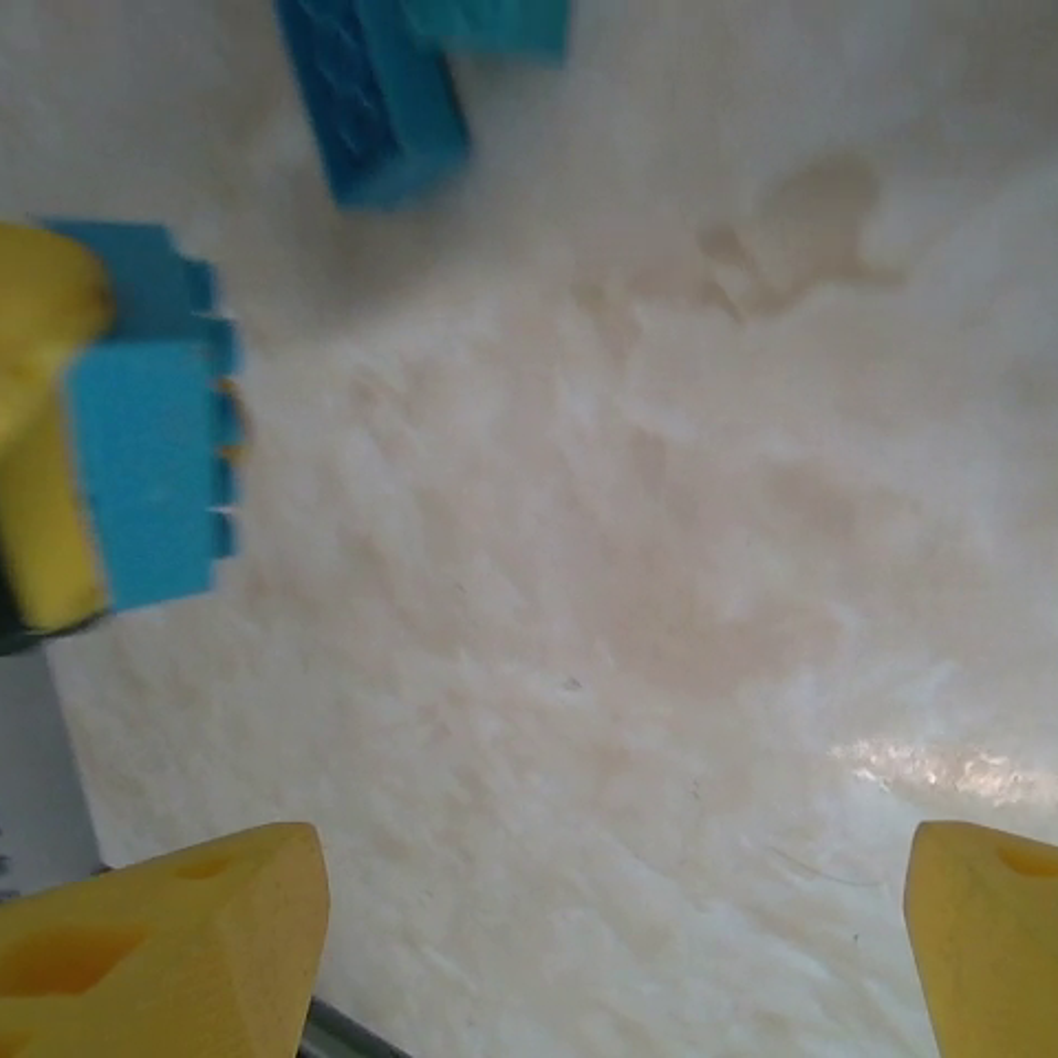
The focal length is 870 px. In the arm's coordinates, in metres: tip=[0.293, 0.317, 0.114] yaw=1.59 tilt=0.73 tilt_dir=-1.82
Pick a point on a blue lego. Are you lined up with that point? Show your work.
Blue lego: pixel (378, 89)
Going straight down, the gripper lands at: (950, 614)
Gap right in the image ≈ -0.136 m
Gap up in the image ≈ 0.107 m
Image right, in the arm's axes = (cos(yaw), sin(yaw)) = (cos(1.59), sin(1.59)) = (-0.019, 1.000)
Image up, in the arm's axes = (-sin(yaw), cos(yaw)) = (-1.000, -0.019)
Move = gap right × image right + gap up × image up = -0.136 × (-0.019, 1.000) + 0.107 × (-1.000, -0.019) = (-0.104, -0.138) m
Goal = tip + move = (0.293, 0.317) + (-0.104, -0.138) = (0.189, 0.179) m
Length of the move = √((-0.104)² + (-0.138)²) = 0.173 m
Lined up (within 0.02 m)? 0.173 ≥ 0.02, so no
